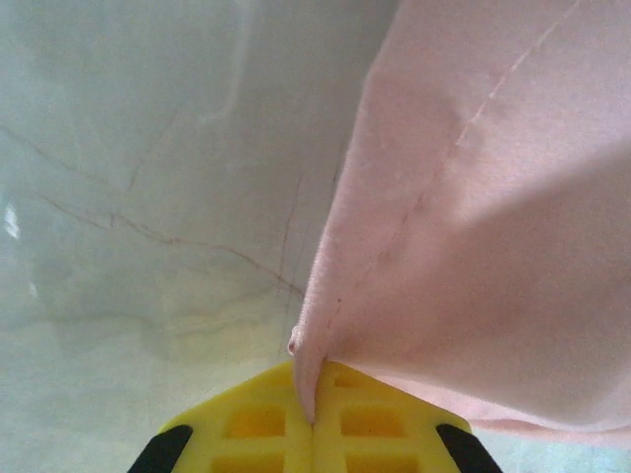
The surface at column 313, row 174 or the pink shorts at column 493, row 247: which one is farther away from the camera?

the pink shorts at column 493, row 247

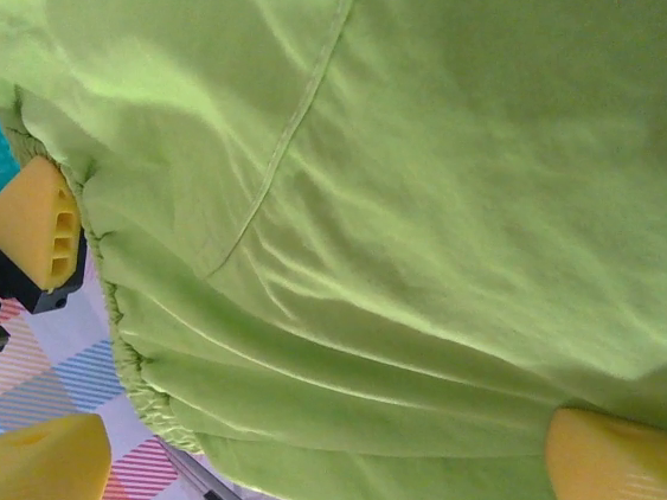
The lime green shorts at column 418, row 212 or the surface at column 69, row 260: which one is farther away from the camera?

the surface at column 69, row 260

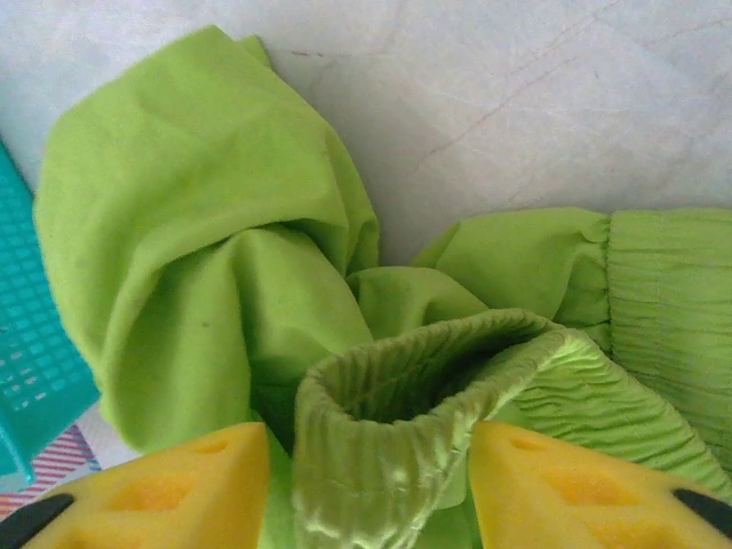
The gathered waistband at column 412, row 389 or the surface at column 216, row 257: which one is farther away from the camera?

the surface at column 216, row 257

